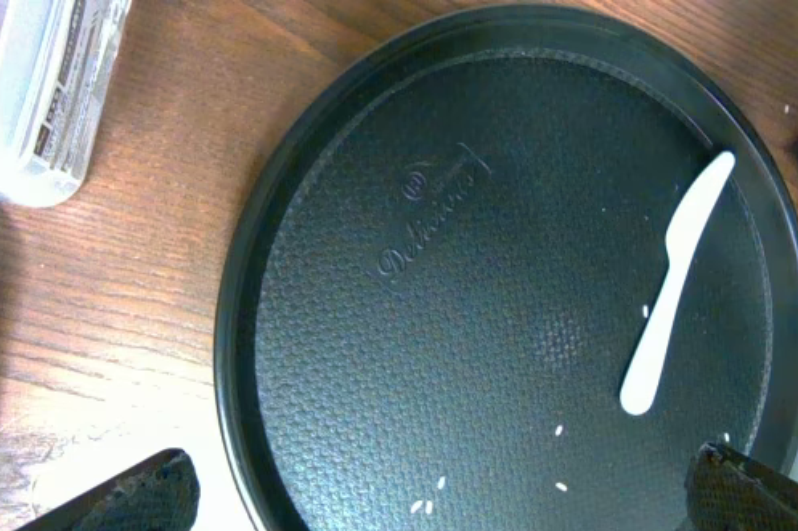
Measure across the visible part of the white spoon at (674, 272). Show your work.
Real span ≈ 16.4 cm
Endpoints: (627, 411), (713, 160)
Span in the image = √((713 − 627)² + (411 − 160)²) = 265 px
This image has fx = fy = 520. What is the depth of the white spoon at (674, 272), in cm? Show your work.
Distance = focal length × real span ÷ span in the image = 520 × 16.4 ÷ 265 = 32.2 cm
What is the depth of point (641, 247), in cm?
31.4
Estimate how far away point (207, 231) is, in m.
0.237
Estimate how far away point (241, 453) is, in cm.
22.4
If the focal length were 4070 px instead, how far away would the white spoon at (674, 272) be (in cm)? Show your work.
Distance = focal length × real span ÷ span in the image = 4070 × 16.4 ÷ 265 = 251.9 cm
